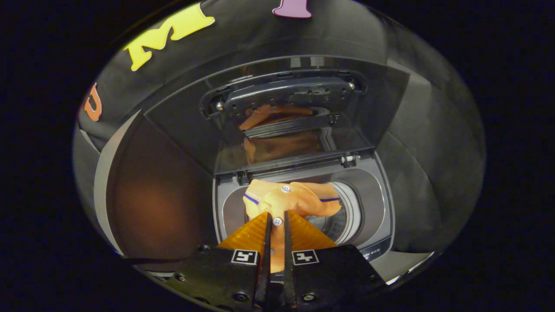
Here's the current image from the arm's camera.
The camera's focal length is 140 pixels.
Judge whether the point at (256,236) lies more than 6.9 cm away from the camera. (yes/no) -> yes
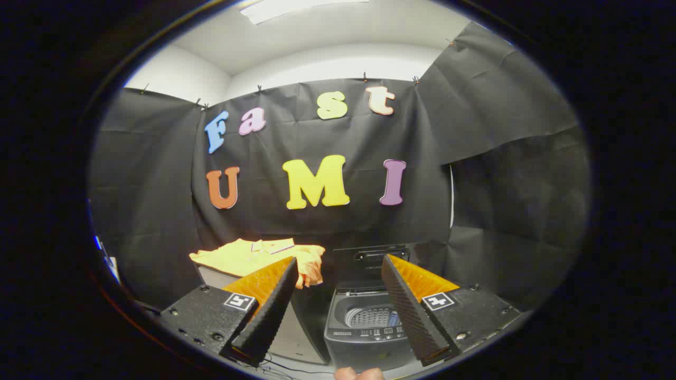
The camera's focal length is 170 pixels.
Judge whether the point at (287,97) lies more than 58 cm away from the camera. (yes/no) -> yes
